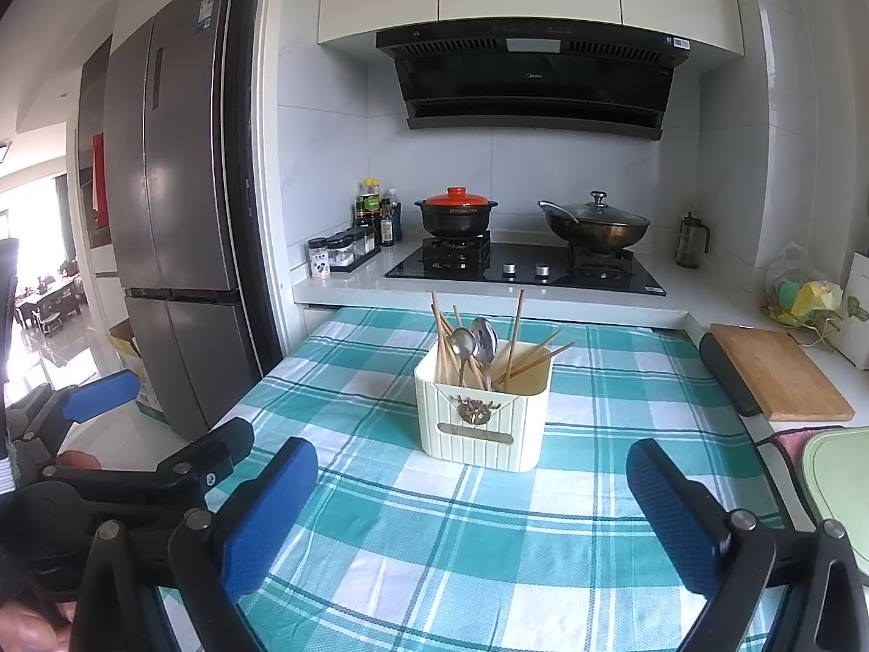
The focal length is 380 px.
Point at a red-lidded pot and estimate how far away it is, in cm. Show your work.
Position in the image: (458, 213)
Endpoints: (421, 213), (490, 210)
Size in pixels = √((490 - 421)² + (213 - 210)²) = 69 px
Actual size ≈ 20.4 cm
Distance from the camera = focal length × actual size / size in pixels = 380 × 20.4 / 69 = 112.3 cm
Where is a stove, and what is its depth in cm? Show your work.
Position in the image: (475, 257)
Endpoints: (412, 253), (645, 269)
Size in pixels = √((645 - 412)² + (269 - 253)²) = 234 px
Actual size ≈ 74.8 cm
Distance from the camera = focal length × actual size / size in pixels = 380 × 74.8 / 234 = 121.5 cm
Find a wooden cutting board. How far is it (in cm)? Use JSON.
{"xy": [790, 389], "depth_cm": 45.0}
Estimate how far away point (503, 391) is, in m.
0.513
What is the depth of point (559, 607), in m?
0.286
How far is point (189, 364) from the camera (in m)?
1.131
